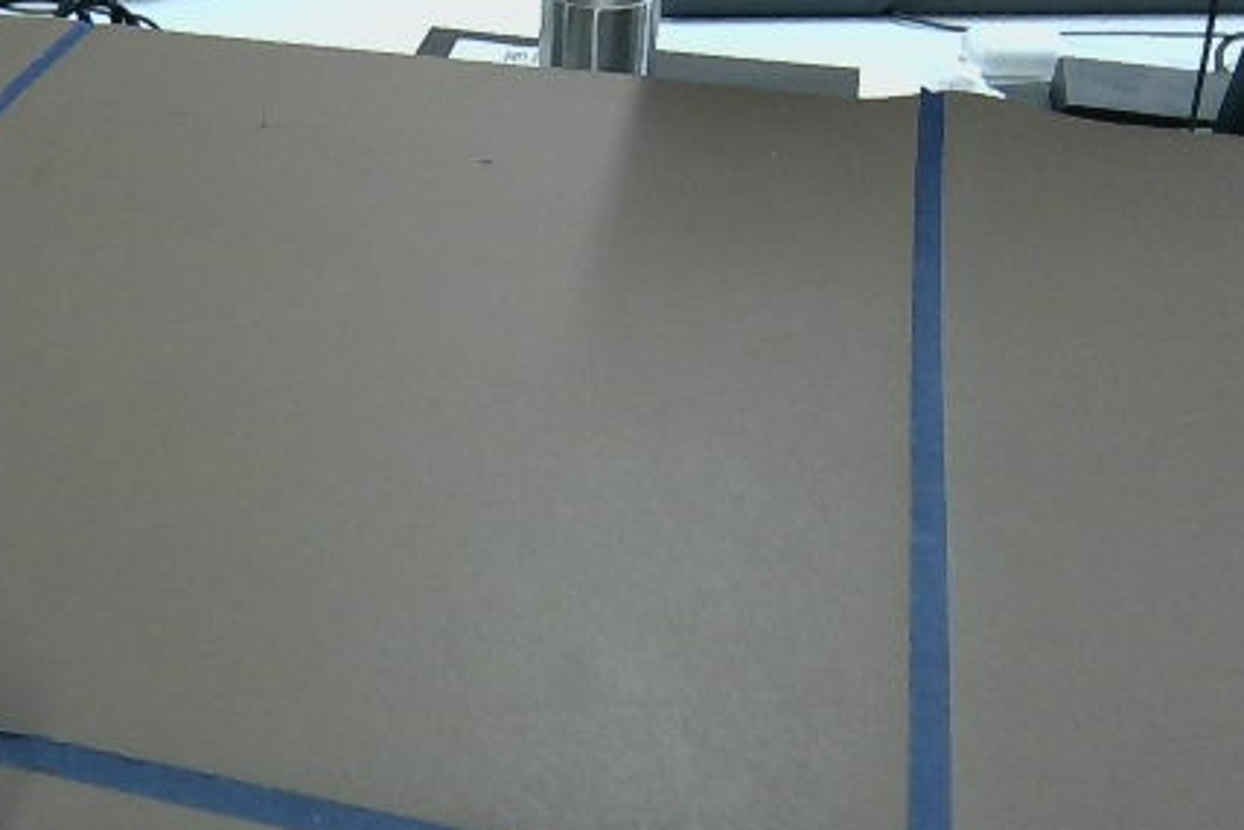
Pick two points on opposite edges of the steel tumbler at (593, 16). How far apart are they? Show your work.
Physical span ≈ 5.5 cm
Opposite edges: (543, 13), (659, 22)
Span in pixels = √((659 - 543)² + (22 - 13)²) = 116 px
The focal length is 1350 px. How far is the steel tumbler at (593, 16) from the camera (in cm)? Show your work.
Distance from the camera = focal length · physical span / span in pixels = 1350 · 5.5 / 116 = 64.0 cm
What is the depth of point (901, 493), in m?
0.405
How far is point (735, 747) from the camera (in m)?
0.339
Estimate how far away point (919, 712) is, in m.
0.345
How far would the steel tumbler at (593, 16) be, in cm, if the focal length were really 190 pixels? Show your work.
Distance from the camera = focal length · physical span / span in pixels = 190 · 5.5 / 116 = 9.0 cm
